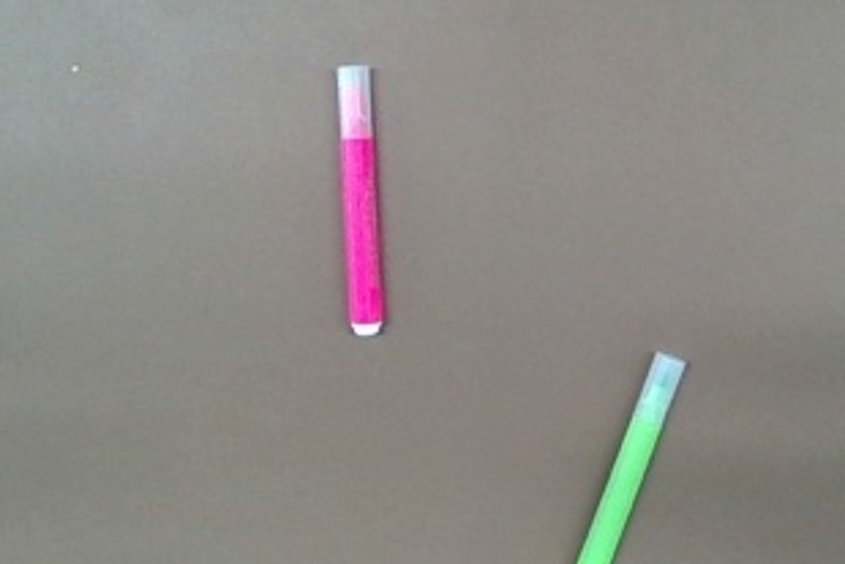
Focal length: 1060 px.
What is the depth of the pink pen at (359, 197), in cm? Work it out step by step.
Physical size ≈ 13.1 cm
Opposite edges: (352, 66), (367, 332)
Size in the image = √((367 - 352)² + (332 - 66)²) = 266 px
Distance from the camera = focal length × physical size / size in the image = 1060 × 13.1 / 266 = 52.2 cm
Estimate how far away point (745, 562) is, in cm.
53.9
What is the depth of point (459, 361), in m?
0.532
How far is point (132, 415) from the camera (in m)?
0.541
